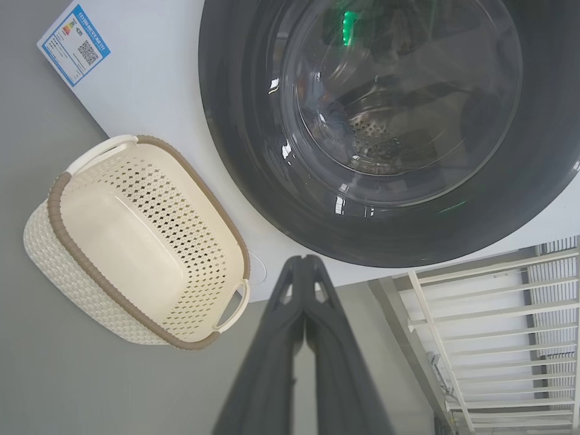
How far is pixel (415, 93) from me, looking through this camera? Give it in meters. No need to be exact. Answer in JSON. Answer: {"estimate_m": 0.37}
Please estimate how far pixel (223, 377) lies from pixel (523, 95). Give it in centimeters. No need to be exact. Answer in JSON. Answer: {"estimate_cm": 64}
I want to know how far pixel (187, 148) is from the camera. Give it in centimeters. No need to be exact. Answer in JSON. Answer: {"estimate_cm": 47}
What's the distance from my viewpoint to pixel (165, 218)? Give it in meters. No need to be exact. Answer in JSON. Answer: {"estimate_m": 0.53}
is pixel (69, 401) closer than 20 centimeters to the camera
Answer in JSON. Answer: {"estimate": false}
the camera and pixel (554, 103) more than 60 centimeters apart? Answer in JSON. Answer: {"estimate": false}
